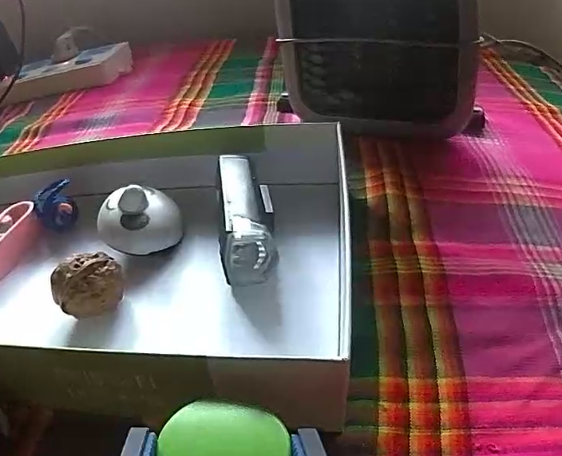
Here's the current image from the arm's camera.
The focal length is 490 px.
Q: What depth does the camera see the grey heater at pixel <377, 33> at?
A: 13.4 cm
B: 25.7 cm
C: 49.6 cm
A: B: 25.7 cm
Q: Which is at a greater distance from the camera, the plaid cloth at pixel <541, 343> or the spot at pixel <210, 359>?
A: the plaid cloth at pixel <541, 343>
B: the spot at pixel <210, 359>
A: A: the plaid cloth at pixel <541, 343>
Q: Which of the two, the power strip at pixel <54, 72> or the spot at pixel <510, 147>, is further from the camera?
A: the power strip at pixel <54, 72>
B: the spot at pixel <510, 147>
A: A: the power strip at pixel <54, 72>
